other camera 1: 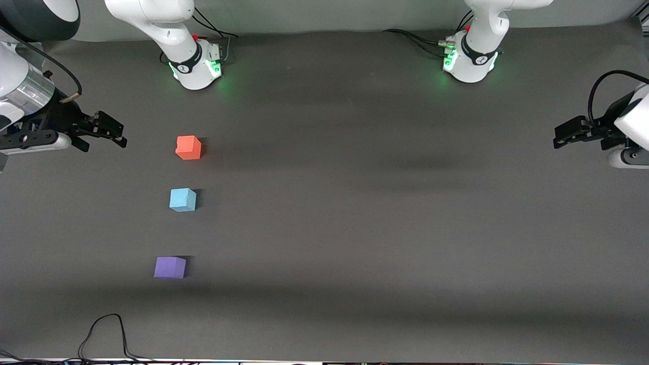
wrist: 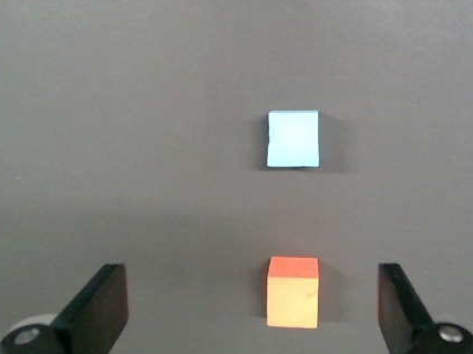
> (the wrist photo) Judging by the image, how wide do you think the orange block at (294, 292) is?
2.4 inches
